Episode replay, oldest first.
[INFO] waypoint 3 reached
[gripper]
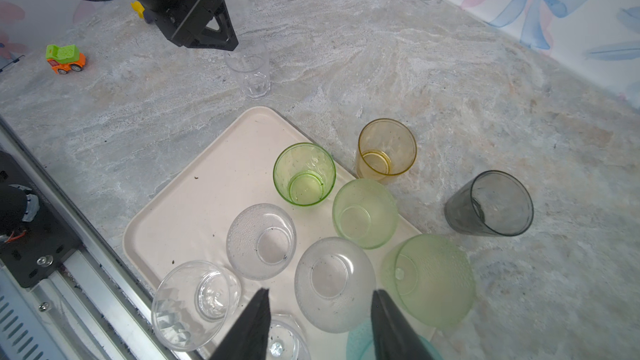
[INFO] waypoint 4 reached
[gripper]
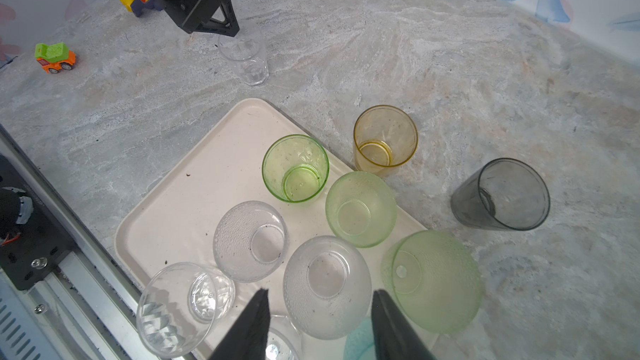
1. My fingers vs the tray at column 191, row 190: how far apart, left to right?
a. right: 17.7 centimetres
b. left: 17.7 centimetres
b.
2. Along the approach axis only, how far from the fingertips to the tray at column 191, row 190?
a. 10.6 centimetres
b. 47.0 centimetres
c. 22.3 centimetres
c.
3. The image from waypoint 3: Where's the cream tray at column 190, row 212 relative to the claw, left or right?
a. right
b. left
b.
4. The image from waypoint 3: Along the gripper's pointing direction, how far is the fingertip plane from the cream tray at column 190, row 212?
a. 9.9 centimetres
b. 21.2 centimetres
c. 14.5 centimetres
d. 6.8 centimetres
b.
